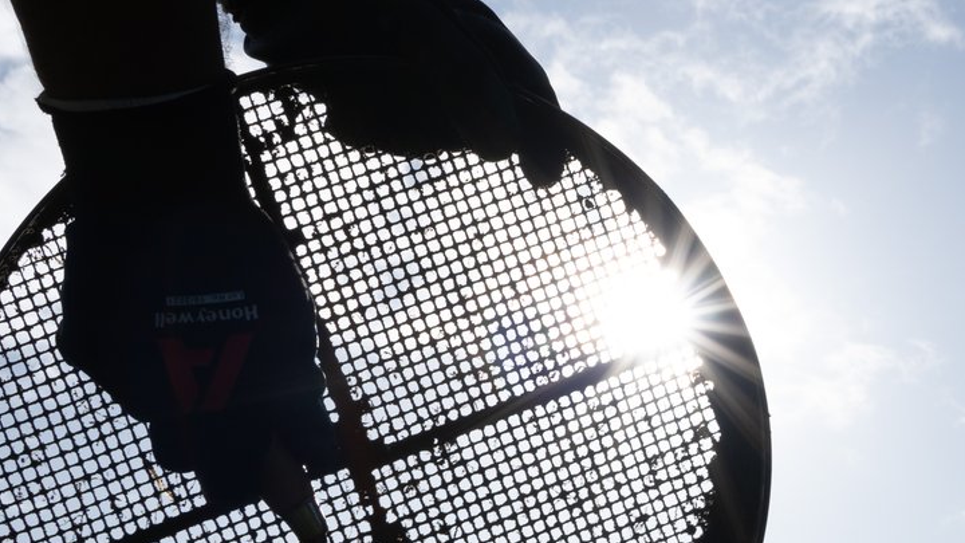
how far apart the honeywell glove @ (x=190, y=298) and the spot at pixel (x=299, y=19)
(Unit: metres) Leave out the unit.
0.27
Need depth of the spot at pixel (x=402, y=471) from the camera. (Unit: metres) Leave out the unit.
1.30
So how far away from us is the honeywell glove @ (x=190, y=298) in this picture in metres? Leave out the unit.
0.99
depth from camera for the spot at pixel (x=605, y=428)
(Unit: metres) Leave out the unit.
1.34
